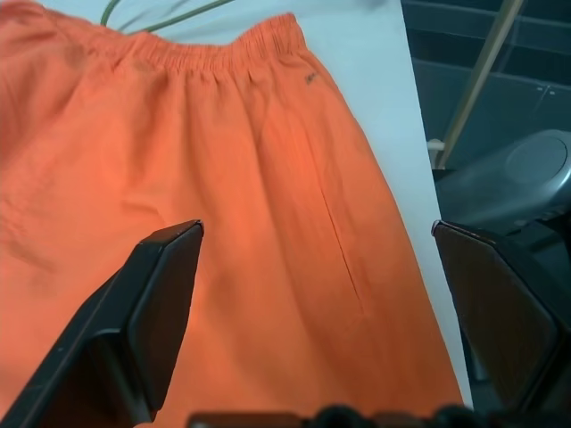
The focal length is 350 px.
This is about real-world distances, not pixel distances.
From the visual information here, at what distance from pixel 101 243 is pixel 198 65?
0.144 m

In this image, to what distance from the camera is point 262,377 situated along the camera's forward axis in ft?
0.464

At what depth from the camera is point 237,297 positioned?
156 millimetres

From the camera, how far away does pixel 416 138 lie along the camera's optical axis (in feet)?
0.737

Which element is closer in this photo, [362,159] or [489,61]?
[362,159]

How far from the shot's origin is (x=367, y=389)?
0.143 meters

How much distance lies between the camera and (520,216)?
358 mm

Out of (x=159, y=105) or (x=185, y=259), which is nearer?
(x=185, y=259)

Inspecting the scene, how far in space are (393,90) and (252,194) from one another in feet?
0.453

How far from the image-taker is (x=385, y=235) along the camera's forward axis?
6.70 inches

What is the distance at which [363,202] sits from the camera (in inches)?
7.05

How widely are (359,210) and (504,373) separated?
0.111 meters

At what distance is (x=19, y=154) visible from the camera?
222 millimetres

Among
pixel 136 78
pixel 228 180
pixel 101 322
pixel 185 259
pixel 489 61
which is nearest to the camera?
pixel 101 322

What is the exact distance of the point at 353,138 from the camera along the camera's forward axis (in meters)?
0.200

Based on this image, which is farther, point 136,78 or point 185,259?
point 136,78

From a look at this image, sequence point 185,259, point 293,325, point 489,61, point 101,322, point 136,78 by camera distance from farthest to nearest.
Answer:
point 489,61 → point 136,78 → point 293,325 → point 185,259 → point 101,322

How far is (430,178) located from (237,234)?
119 mm

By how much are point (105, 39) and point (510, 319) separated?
31.3 cm

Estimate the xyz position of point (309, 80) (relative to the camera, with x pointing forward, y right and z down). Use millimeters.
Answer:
(228, 15, -87)

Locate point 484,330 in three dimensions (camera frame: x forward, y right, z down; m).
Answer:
(0.080, 0.045, 0.026)

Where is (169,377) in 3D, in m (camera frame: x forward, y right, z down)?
(0.077, -0.026, 0.036)

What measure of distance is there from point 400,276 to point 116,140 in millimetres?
178
